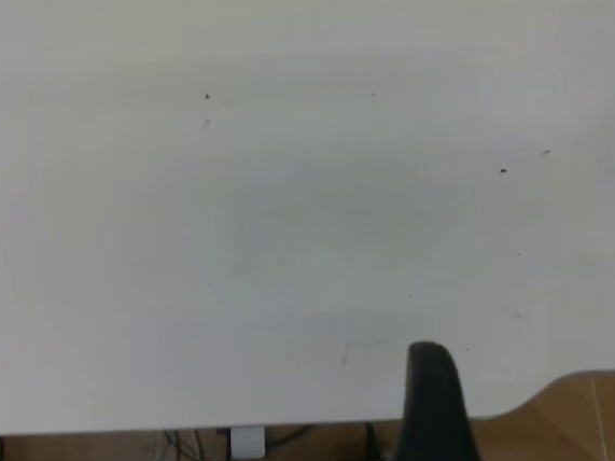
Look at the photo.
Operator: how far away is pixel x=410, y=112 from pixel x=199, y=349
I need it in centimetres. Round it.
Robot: 21
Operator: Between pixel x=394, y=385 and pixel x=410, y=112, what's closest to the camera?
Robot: pixel x=394, y=385
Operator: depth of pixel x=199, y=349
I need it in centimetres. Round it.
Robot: 41
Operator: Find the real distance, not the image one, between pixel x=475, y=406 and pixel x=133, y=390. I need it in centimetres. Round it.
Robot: 21
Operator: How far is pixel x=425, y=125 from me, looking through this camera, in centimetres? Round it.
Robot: 46
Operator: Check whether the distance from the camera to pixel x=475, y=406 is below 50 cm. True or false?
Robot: True.
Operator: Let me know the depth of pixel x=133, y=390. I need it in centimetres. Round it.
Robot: 41
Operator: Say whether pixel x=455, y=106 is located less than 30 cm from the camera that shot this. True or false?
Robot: False.
